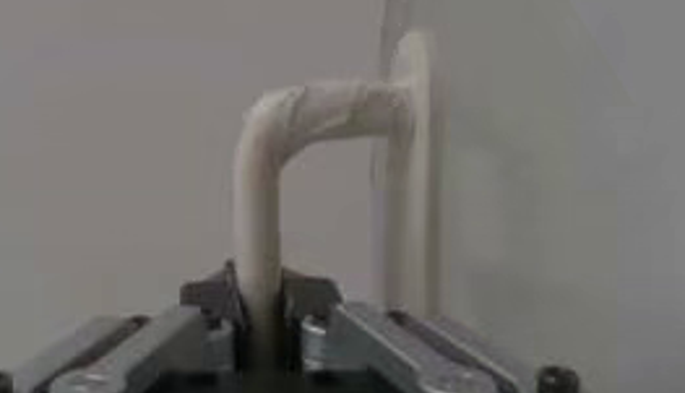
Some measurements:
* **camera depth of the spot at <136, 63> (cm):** 52
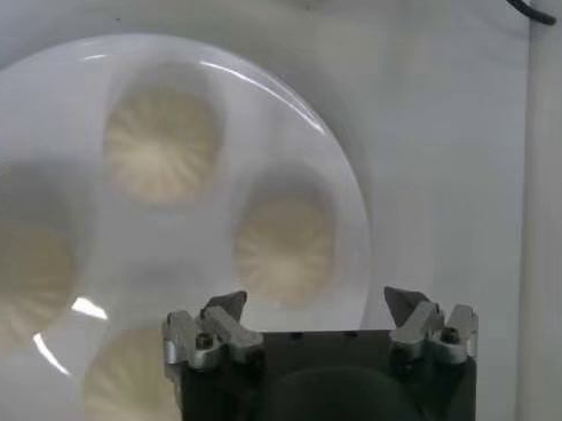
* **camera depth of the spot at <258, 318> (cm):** 31
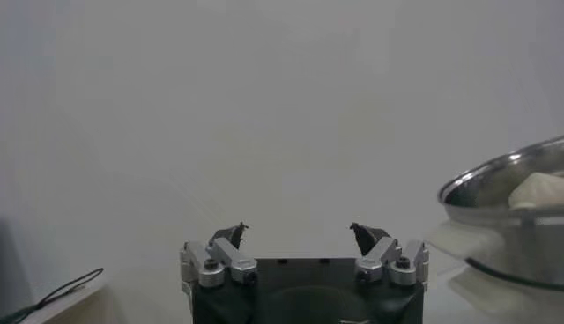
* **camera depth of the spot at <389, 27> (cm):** 57
